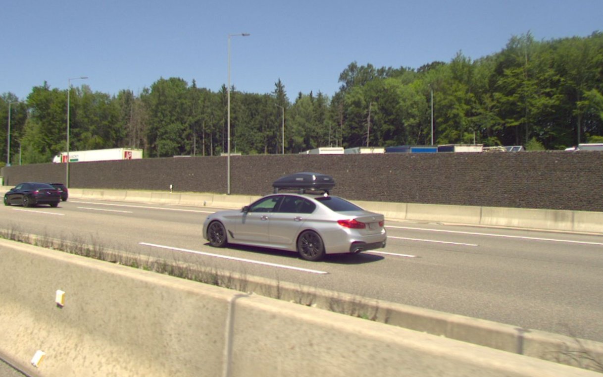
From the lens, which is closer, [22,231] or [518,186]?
[22,231]

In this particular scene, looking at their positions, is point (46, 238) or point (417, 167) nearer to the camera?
point (46, 238)

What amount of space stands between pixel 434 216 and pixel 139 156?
1937 inches

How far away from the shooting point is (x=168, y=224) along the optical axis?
1988cm

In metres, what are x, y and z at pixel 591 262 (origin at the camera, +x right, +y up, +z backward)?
(6.59, -1.63, -11.85)

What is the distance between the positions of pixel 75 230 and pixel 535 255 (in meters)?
14.0

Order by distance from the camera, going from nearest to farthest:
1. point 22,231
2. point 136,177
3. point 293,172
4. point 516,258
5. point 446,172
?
point 516,258 < point 22,231 < point 446,172 < point 293,172 < point 136,177

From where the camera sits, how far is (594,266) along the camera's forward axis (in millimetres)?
11344

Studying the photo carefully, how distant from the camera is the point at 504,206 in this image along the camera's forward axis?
25374mm

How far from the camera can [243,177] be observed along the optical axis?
119ft

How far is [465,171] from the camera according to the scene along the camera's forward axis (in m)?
26.5

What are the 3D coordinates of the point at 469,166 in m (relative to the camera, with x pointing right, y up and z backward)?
(8.71, 1.17, -26.44)

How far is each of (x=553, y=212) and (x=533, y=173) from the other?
14.4ft

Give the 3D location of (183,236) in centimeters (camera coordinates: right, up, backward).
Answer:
(-376, -147, -1555)

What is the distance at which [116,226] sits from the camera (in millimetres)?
18505

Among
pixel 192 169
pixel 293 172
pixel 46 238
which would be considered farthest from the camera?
pixel 192 169

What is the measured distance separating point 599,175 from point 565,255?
1173 centimetres

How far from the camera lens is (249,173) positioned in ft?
119

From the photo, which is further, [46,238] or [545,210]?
[545,210]

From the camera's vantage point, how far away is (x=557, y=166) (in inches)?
941

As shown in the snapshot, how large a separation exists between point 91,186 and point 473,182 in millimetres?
38746

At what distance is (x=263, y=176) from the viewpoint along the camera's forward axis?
3522 centimetres

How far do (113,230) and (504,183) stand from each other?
61.4 feet
